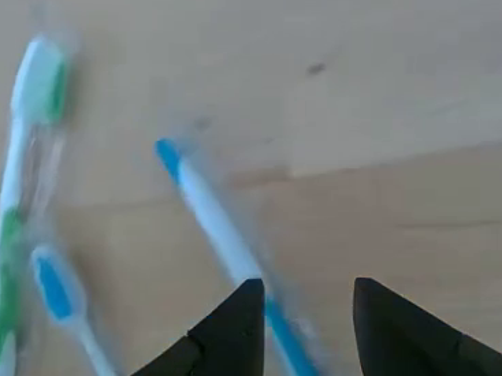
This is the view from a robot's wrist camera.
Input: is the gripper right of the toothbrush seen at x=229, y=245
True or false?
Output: true
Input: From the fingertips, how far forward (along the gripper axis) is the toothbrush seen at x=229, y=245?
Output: 56 mm
